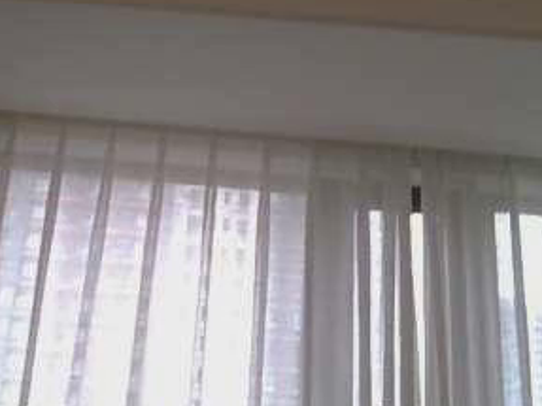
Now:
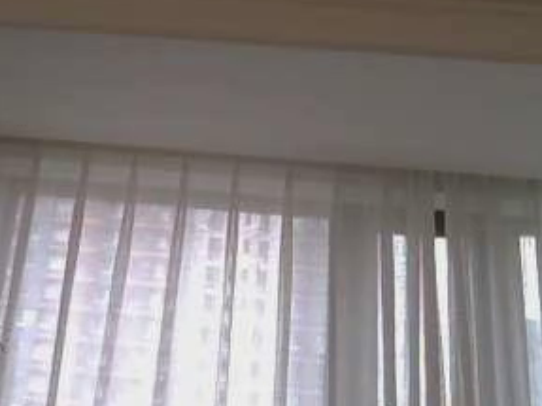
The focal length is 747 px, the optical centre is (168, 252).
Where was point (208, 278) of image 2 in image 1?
[186, 255]
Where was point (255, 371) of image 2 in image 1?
[232, 346]
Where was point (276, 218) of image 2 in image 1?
[254, 193]
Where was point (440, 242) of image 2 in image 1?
[416, 218]
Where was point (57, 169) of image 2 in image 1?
[34, 143]
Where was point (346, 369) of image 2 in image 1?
[322, 344]
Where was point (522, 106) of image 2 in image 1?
[498, 82]
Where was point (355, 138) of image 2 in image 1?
[333, 113]
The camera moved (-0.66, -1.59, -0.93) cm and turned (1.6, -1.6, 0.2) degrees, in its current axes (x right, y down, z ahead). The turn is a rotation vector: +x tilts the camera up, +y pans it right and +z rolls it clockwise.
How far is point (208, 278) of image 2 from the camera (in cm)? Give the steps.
In image 1: (186, 255)
Lens distortion: small
Corrected for the turn = (186, 255) rotated by (-1.6, 1.6, -0.2) degrees = (207, 276)
Parallax in y = 276 − 278 = -2 px, too small to triangulate
Depth ≈ 261.9 cm
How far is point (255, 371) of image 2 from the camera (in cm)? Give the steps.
In image 1: (232, 346)
Lens distortion: small
Corrected for the turn = (232, 346) rotated by (-1.6, 1.6, -0.2) degrees = (254, 367)
Parallax in y = 367 − 371 = -4 px, too small to triangulate
Depth ≈ 250.1 cm
